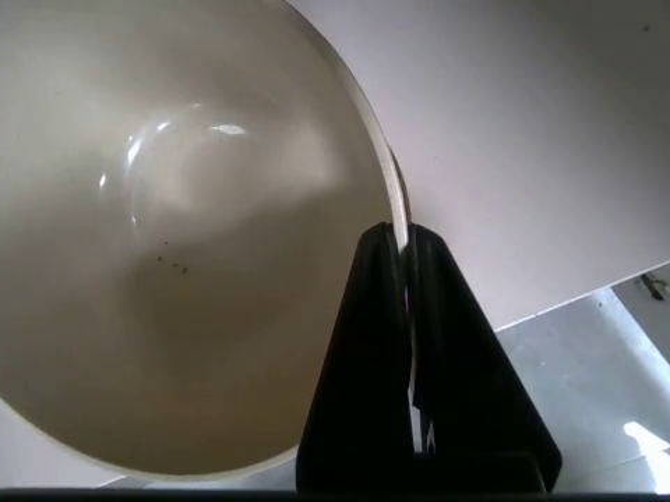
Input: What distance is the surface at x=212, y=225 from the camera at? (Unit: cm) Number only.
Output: 20
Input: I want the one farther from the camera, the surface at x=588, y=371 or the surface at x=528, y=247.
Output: surface at x=588, y=371
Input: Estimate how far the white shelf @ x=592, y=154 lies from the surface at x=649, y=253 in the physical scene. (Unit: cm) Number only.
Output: 5
